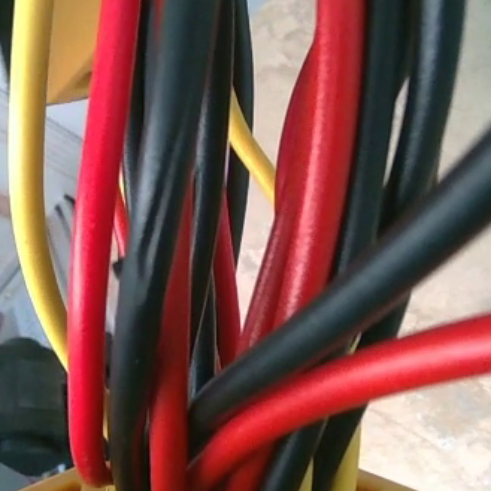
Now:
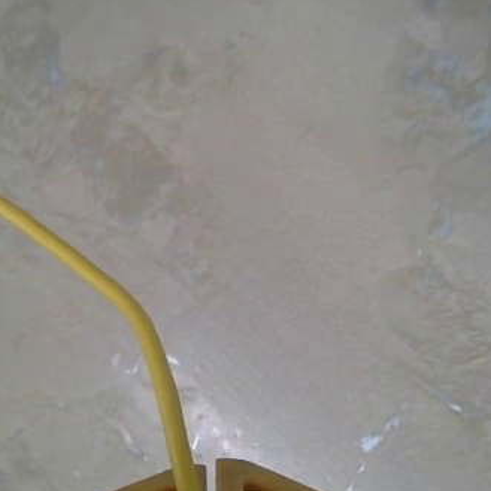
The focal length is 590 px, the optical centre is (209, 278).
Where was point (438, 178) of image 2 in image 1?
out of view
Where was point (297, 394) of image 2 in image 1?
out of view
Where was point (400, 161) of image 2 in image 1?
out of view
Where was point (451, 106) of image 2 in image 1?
out of view
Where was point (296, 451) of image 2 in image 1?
out of view
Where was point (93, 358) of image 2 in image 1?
out of view
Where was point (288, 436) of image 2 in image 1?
out of view
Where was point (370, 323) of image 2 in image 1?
out of view
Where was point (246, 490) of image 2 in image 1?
on the gripper
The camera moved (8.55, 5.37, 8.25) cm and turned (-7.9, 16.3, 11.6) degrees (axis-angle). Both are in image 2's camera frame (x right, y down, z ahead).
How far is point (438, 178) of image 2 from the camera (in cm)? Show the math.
Same point in image 1: out of view, so can't triangulate
Depth by eye ≈ 22.5 cm
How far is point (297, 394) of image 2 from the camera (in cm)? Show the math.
Same point in image 1: out of view, so can't triangulate
Depth by eye ≈ 24.3 cm
